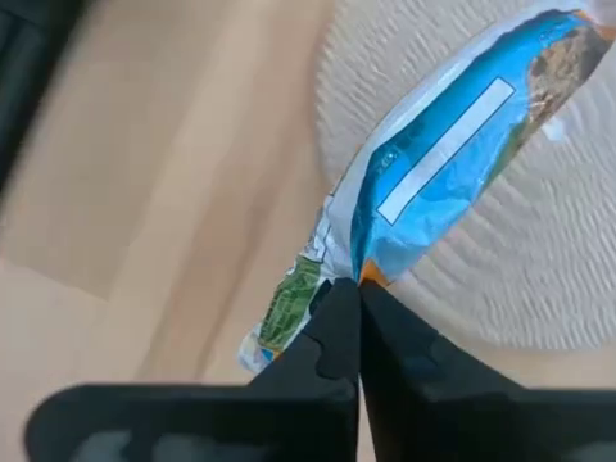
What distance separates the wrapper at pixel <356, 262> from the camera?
Around 10.5 cm.
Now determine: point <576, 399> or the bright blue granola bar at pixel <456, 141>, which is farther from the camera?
The bright blue granola bar at pixel <456, 141>, it's more distant.
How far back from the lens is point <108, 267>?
Point <108, 267> sits about 16.3 cm away.
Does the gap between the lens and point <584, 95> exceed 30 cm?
No.
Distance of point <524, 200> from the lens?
17.3 cm from the camera.
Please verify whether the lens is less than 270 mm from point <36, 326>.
Yes.
